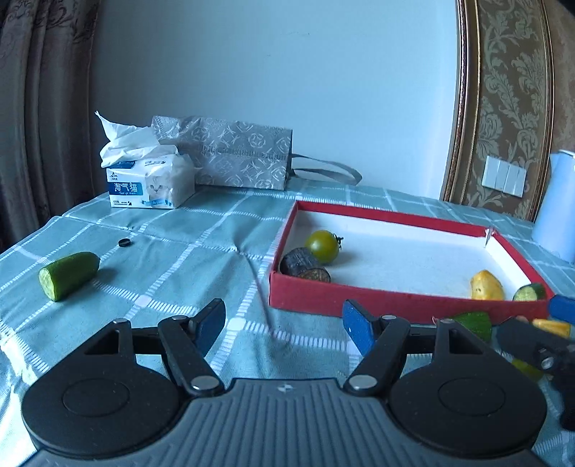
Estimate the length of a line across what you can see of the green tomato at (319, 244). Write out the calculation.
Physical size ≈ 3.4 cm
Edges: (307, 238), (337, 253)
Apparent size = √((337 − 307)² + (253 − 238)²) = 34 px
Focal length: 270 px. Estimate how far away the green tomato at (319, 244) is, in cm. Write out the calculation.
Distance = focal length × physical size / apparent size = 270 × 3.4 / 34 = 27.0 cm
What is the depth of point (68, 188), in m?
0.691
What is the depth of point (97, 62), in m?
0.681
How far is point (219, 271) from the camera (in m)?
0.254
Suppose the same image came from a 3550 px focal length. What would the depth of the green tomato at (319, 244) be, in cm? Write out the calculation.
Distance = focal length × physical size / apparent size = 3550 × 3.4 / 34 = 355.0 cm
